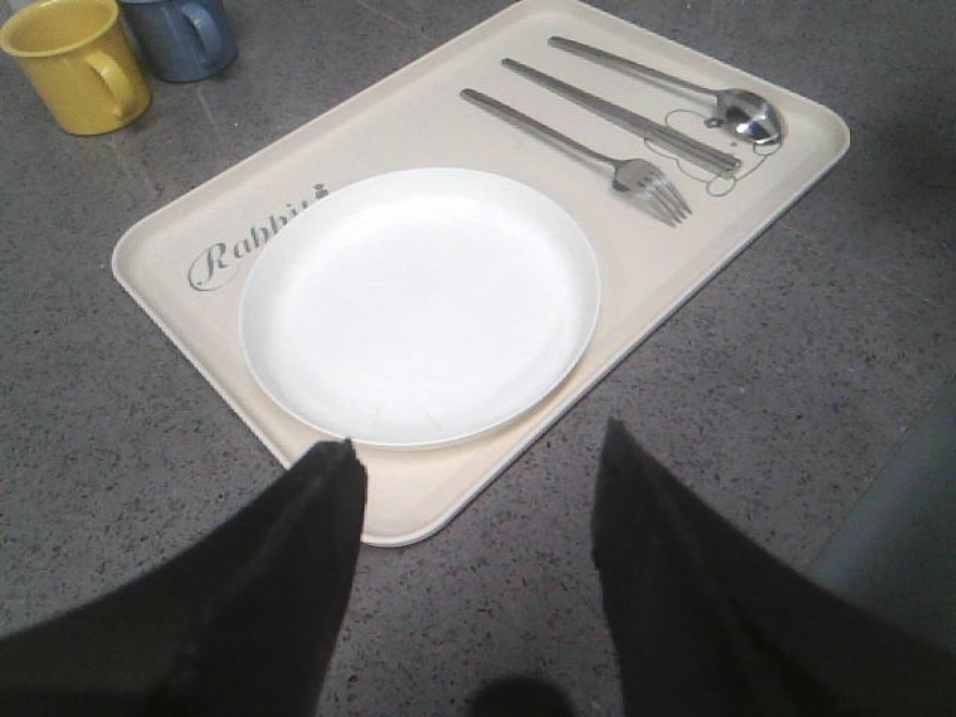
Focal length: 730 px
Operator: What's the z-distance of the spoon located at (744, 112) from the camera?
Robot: 45.9 centimetres
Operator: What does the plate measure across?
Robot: 18.1 centimetres
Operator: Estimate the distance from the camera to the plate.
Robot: 38.8 centimetres
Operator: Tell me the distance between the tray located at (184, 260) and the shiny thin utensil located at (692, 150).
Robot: 31.2 centimetres
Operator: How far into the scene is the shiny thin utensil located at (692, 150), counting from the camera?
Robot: 45.4 centimetres
